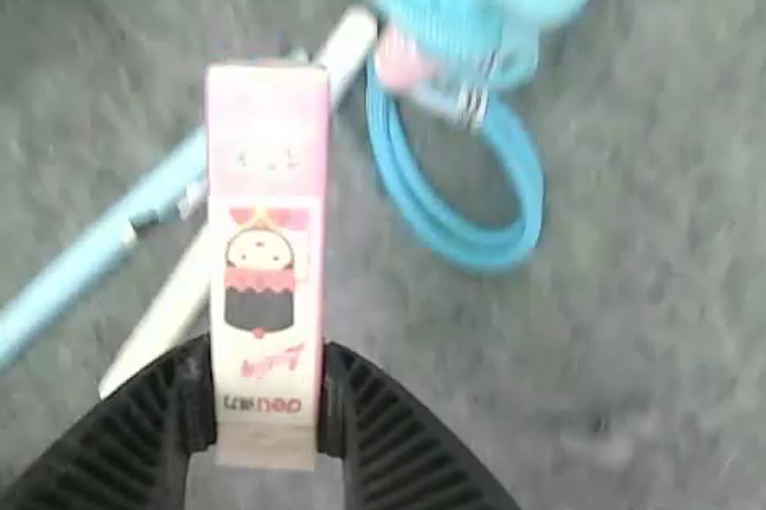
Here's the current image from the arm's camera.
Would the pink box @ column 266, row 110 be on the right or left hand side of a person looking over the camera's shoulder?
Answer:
left
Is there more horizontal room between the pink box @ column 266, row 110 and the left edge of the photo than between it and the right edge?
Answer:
no
